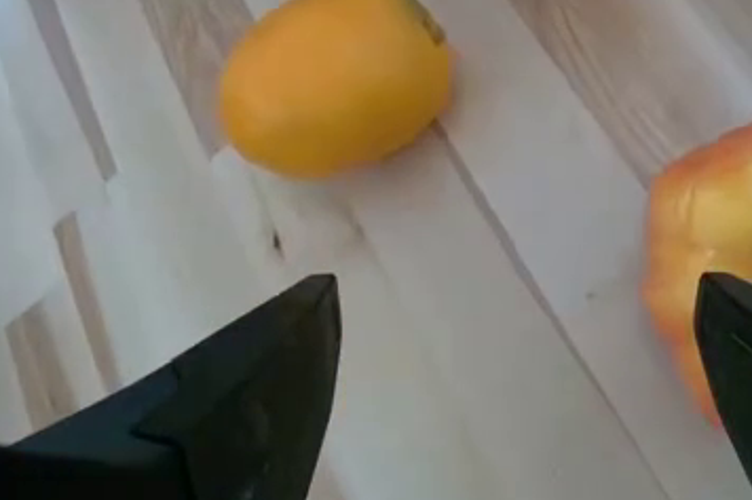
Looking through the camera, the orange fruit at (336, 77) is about 0.202 metres away.
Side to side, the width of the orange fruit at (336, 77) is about 0.076 metres.
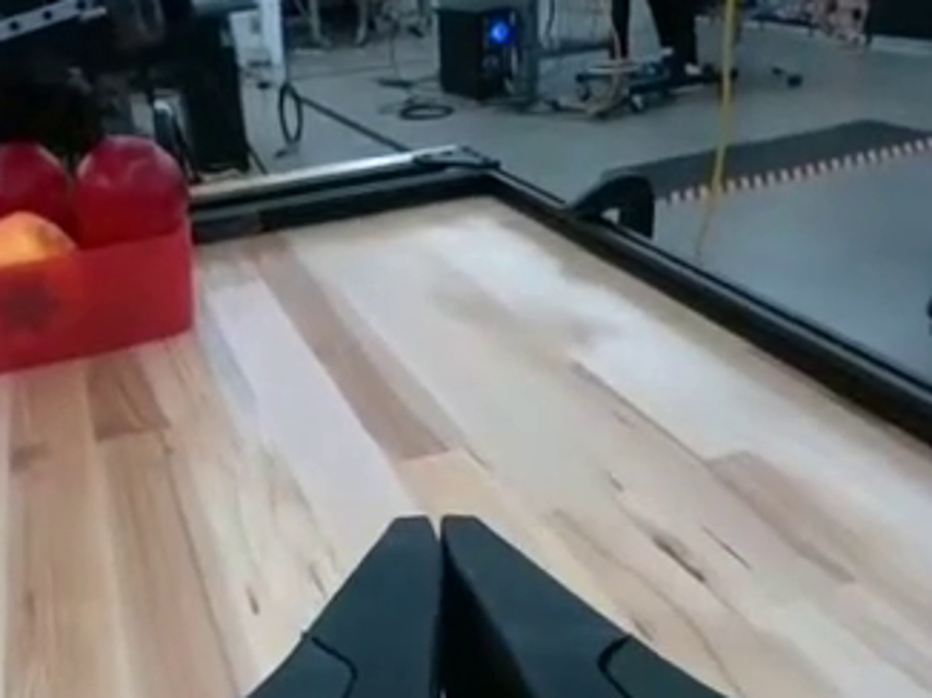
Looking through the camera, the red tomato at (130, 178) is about 0.541 metres away.
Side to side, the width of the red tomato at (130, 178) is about 0.065 metres.
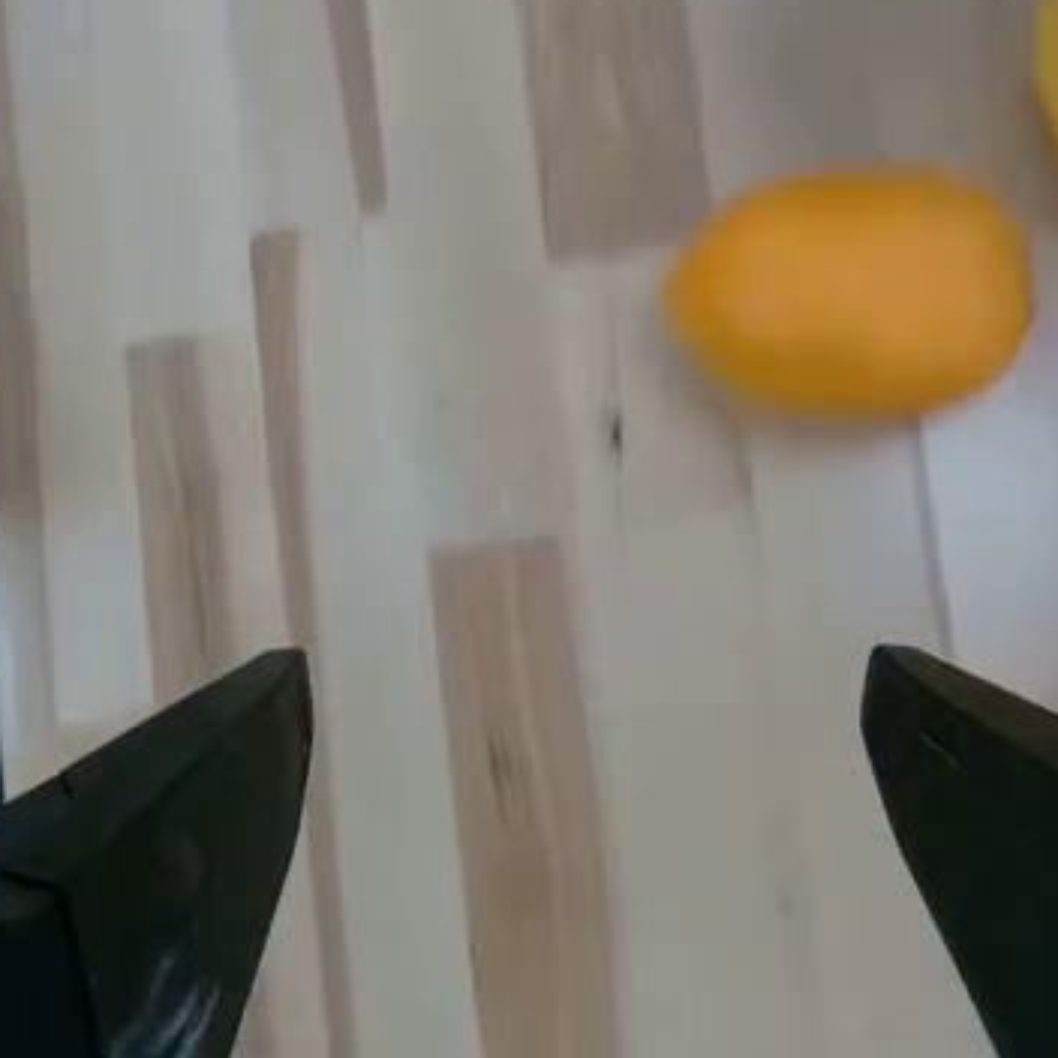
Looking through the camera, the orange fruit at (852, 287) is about 0.203 metres away.
